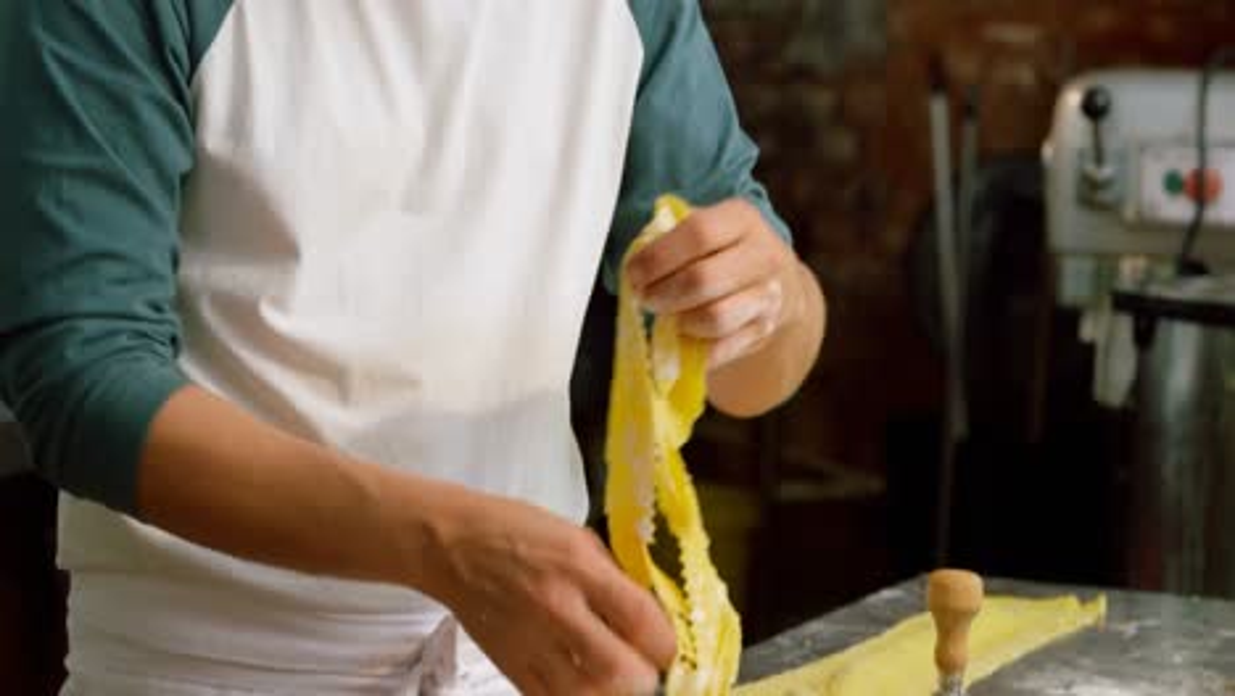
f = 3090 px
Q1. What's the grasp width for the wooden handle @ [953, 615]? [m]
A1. 0.029 meters

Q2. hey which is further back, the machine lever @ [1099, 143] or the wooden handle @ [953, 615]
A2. Probably the machine lever.

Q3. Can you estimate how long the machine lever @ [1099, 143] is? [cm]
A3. I'd guess 11.9 centimeters.

